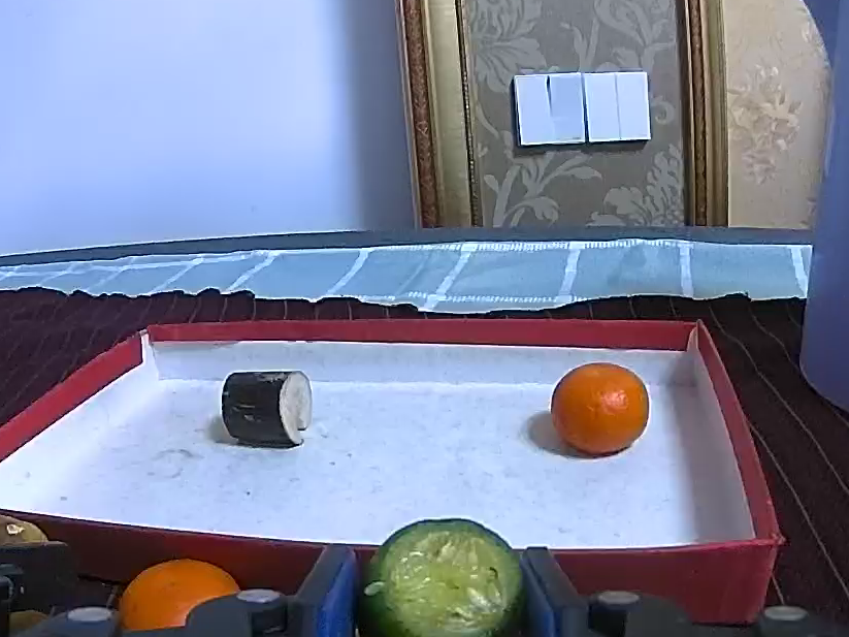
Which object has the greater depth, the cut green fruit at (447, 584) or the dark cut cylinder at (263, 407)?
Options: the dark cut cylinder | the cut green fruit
the dark cut cylinder
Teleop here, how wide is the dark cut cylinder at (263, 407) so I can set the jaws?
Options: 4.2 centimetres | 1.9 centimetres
4.2 centimetres
